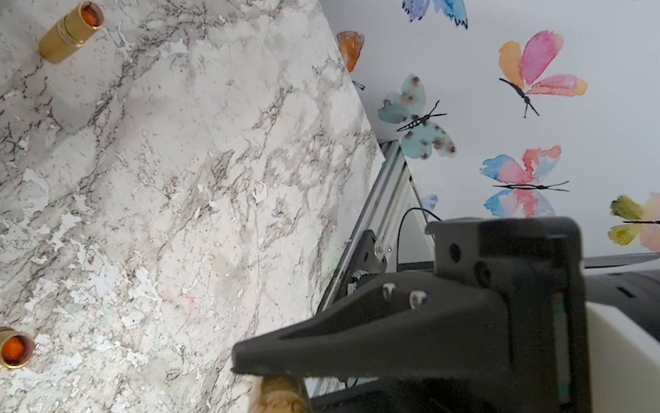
The 3D distance between the surface at (108, 72) and the surface at (293, 37) comes to 278 mm.
From the surface at (503, 65) to the surface at (363, 245) it is 323 mm.
The segment joining the surface at (219, 254) and the surface at (124, 120) has a length of 138 mm.
The range from the camera to the surface at (219, 254) is 373 mm.
From the look of it, the surface at (124, 120) is 304 mm from the camera.
In camera coordinates, the surface at (108, 72) has a depth of 297 mm.
Ranking the surface at (293, 37) and the surface at (503, 65) by depth, the farther comes out as the surface at (503, 65).
